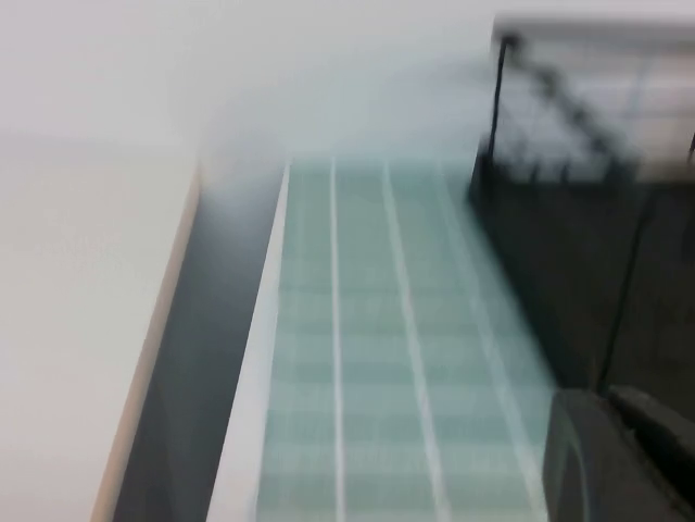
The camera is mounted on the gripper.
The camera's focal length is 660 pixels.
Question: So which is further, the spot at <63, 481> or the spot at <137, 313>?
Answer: spot at <137, 313>

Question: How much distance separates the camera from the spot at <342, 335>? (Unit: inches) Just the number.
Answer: 17.4

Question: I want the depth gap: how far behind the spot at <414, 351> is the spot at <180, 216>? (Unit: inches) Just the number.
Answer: 5.7

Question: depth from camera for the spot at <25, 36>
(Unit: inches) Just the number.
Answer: 23.4

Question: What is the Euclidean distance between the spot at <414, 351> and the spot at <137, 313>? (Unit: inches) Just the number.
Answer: 7.6

